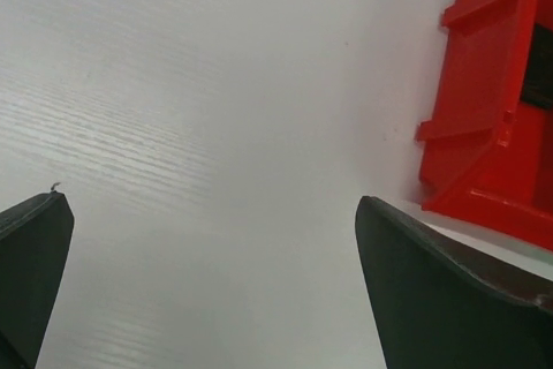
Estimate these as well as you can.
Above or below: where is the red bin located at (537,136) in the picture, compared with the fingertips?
above
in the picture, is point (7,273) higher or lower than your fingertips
lower
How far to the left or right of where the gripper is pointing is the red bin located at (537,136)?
right: 239 mm
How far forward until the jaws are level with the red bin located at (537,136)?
167 mm
